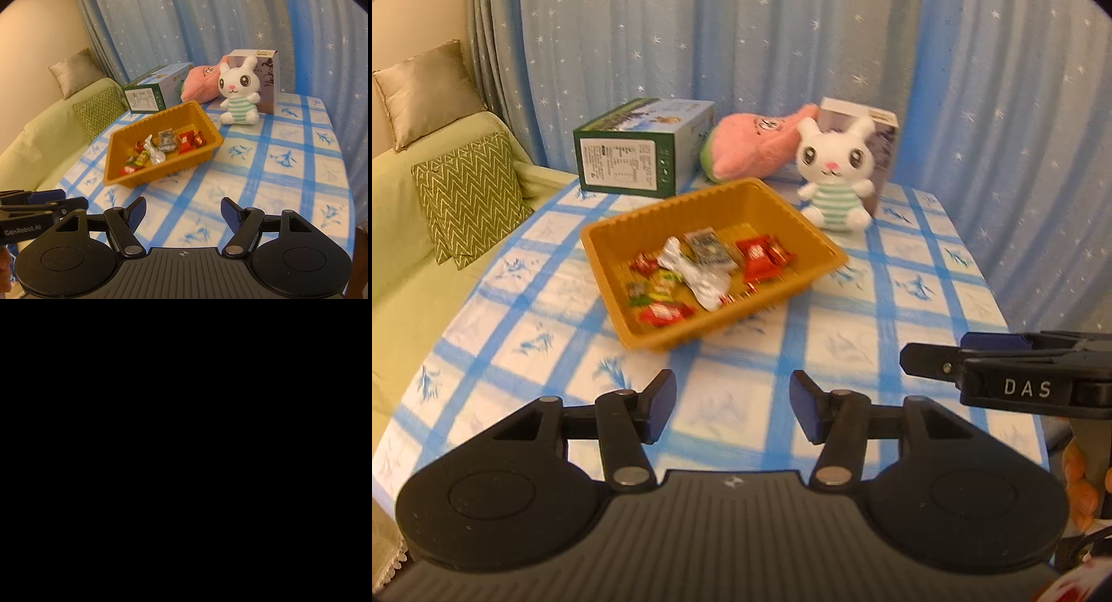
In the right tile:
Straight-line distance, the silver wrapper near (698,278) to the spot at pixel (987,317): 43 cm.
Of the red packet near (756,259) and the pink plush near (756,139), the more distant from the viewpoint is the pink plush.
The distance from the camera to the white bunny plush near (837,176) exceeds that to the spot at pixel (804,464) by 20 cm.
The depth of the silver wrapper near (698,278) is 42 cm.
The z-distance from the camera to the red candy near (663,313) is 36 cm.
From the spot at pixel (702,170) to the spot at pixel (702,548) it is 71 cm.
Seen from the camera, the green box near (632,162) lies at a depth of 56 cm.
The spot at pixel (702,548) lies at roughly 4 cm from the camera.
